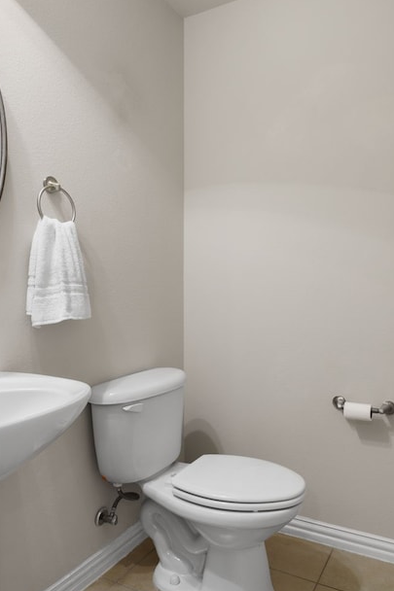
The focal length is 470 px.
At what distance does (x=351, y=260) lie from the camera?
5.94 feet

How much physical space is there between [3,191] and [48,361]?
0.54 meters

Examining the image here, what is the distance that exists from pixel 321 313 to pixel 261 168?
0.67 metres

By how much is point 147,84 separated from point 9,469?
5.21ft

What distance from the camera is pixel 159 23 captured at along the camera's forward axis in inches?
80.1

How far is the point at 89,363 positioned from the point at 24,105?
0.86 metres

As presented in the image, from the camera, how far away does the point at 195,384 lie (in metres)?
2.20

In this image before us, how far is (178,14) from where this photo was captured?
2.17 metres

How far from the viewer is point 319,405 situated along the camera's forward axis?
1.89 meters

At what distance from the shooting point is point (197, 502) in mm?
1464

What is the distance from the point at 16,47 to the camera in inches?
55.9

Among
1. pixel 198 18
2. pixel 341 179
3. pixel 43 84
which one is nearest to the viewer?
pixel 43 84

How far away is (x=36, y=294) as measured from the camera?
4.69 ft

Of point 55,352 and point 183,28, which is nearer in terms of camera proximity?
point 55,352

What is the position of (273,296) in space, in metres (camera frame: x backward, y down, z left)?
(-1.99, 0.01, -0.33)

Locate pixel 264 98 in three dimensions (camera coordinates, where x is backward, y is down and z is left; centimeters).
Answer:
(-199, -85, -29)

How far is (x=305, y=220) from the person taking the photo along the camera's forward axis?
191 centimetres

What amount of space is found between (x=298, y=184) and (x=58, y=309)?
42.7 inches

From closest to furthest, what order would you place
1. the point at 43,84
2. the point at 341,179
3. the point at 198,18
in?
the point at 43,84, the point at 341,179, the point at 198,18

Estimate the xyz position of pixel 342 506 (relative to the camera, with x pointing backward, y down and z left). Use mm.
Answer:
(-1857, 845, -586)

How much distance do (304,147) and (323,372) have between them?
93 cm

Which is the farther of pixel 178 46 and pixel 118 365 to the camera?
pixel 178 46

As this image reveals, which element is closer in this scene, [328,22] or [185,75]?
[328,22]
